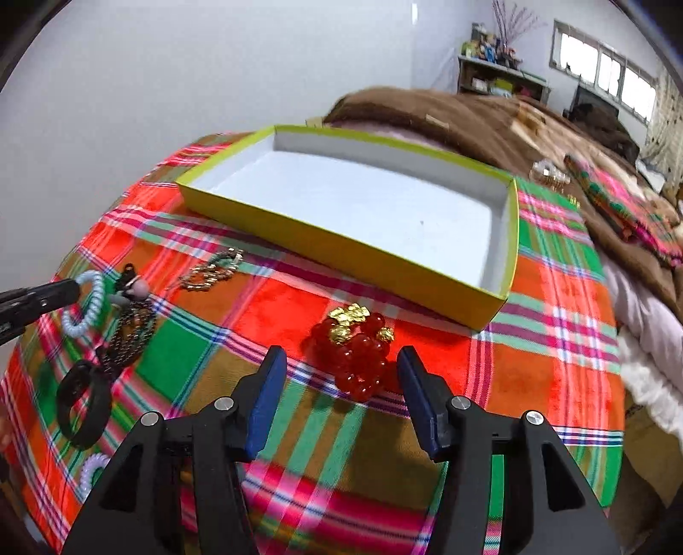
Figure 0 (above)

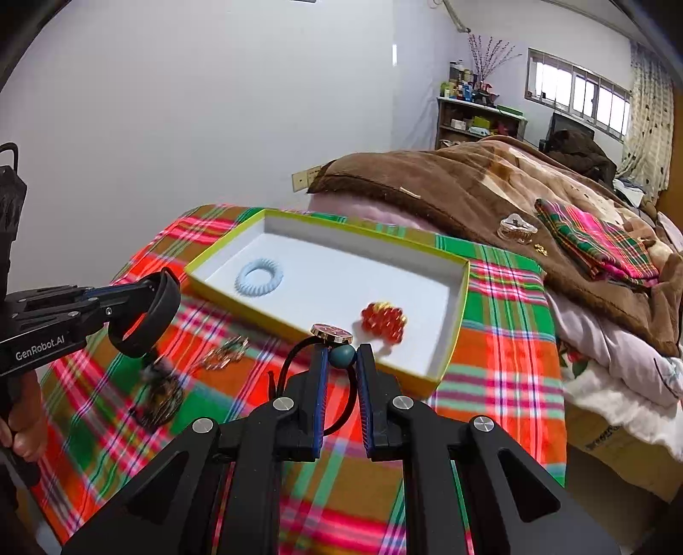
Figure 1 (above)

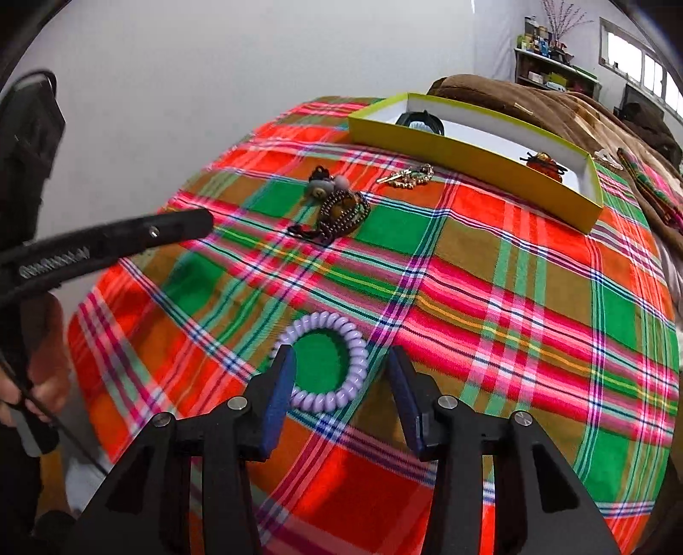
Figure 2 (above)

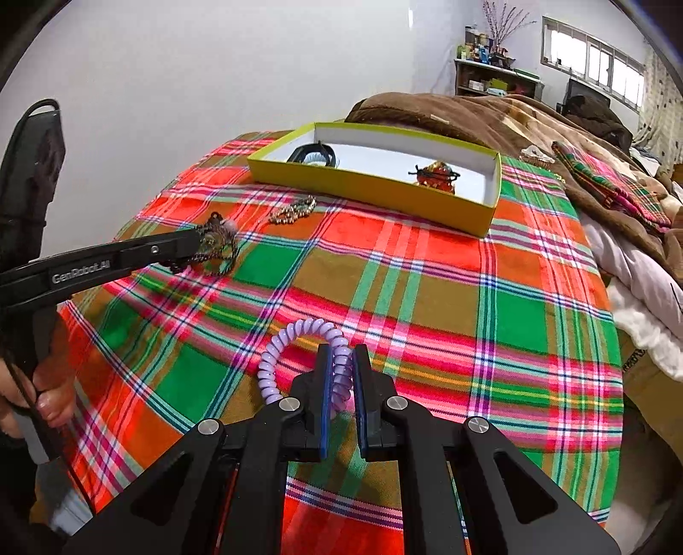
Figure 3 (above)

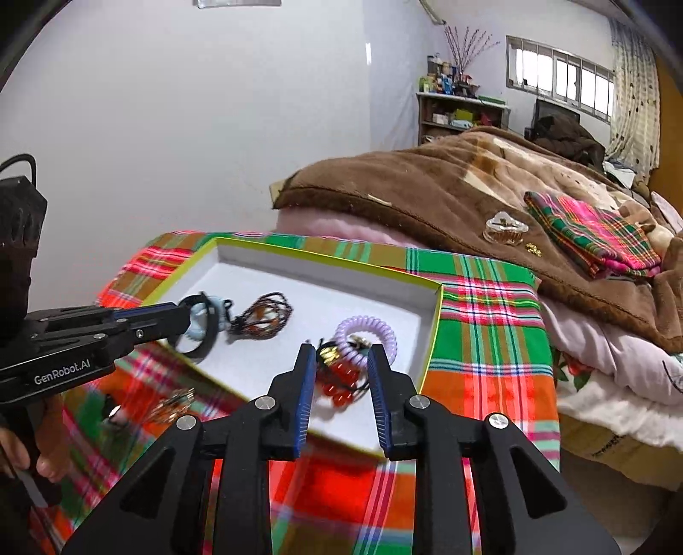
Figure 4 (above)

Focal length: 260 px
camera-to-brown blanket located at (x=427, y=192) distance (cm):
42
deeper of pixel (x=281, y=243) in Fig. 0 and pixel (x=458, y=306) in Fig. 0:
pixel (x=281, y=243) in Fig. 0
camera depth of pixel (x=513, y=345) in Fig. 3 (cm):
14
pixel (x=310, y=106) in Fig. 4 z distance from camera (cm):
103
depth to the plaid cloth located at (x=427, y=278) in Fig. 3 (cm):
18
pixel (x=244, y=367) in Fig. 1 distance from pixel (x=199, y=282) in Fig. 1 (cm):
10
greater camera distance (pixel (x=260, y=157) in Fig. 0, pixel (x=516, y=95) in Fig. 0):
pixel (x=516, y=95) in Fig. 0
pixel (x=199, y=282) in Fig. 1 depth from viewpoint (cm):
24
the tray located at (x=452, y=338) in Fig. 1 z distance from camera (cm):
19
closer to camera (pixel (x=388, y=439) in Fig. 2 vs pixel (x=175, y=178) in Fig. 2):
pixel (x=388, y=439) in Fig. 2
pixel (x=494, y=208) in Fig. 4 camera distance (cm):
43
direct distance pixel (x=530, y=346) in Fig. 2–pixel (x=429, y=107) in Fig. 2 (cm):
35
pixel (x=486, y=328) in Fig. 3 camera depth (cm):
15
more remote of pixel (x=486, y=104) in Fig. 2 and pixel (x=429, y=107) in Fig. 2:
pixel (x=486, y=104) in Fig. 2
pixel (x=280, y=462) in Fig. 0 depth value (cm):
10
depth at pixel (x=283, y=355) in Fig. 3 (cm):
15
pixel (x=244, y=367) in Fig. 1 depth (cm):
21
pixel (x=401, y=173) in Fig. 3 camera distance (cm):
28
